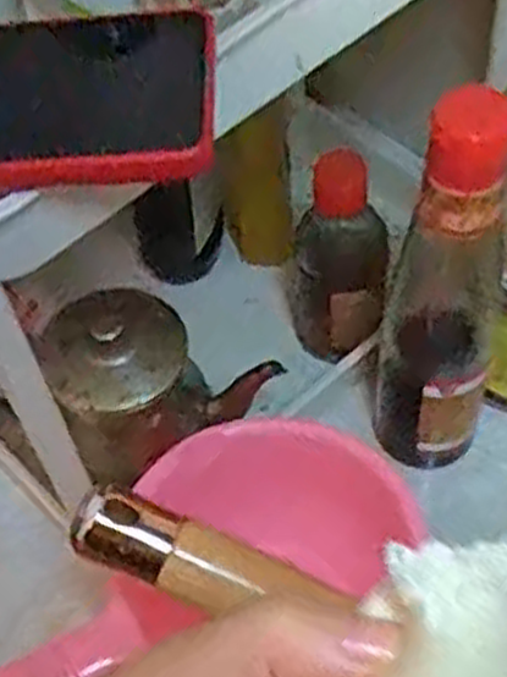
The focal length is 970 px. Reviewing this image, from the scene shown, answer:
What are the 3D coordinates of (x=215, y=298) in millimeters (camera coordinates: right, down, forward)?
(-27, -28, 702)

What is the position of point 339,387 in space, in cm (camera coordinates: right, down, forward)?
(5.3, 3.2, 60.1)

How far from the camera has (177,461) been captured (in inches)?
19.84

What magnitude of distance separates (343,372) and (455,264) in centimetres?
13.2

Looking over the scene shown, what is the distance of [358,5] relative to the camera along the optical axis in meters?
0.41

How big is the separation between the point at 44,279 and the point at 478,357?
0.29 m

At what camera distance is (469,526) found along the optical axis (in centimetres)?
60.2

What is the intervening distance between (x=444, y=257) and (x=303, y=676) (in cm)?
33.0

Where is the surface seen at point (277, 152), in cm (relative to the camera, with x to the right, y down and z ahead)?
(1.7, -12.6, 67.3)

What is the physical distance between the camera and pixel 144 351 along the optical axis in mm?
525

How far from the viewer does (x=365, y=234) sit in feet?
1.84

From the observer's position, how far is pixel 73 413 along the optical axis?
0.51m

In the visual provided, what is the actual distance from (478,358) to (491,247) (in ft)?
0.22

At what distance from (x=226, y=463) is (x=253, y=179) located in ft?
0.78

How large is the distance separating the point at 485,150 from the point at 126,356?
0.712 ft

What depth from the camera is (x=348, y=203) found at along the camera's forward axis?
550 millimetres

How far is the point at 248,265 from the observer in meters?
0.70

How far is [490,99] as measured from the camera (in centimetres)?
40.2
